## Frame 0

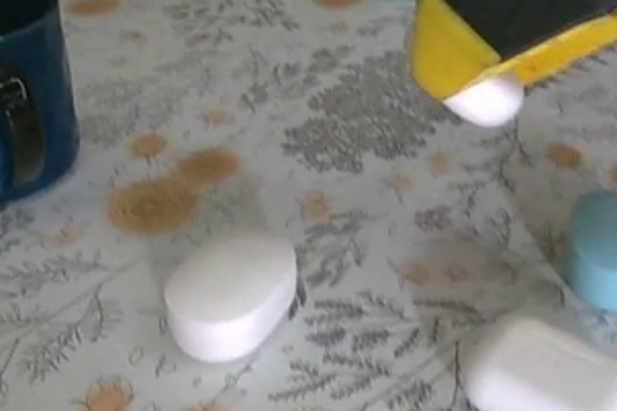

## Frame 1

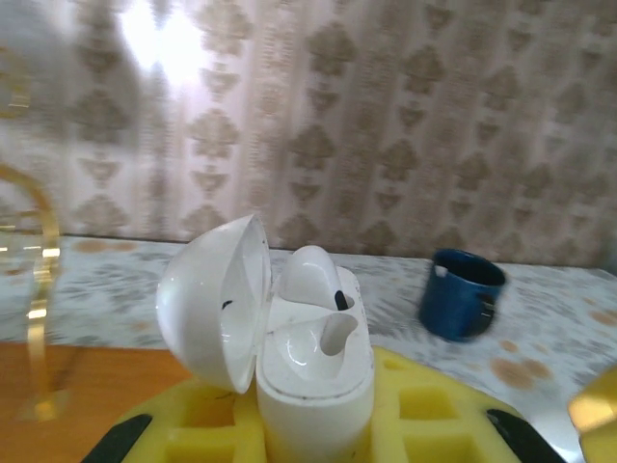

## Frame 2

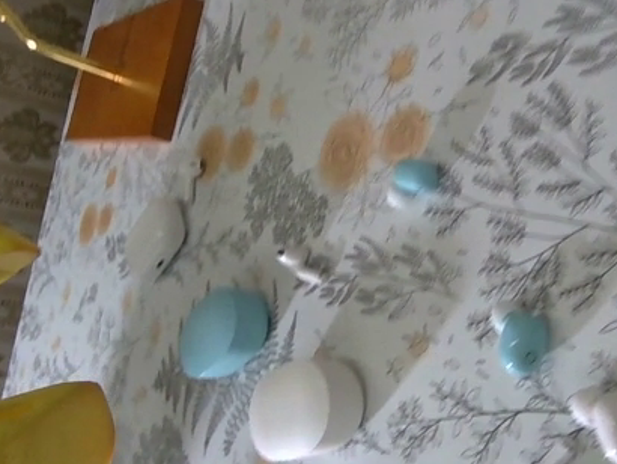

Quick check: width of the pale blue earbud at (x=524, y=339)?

1.9 centimeters

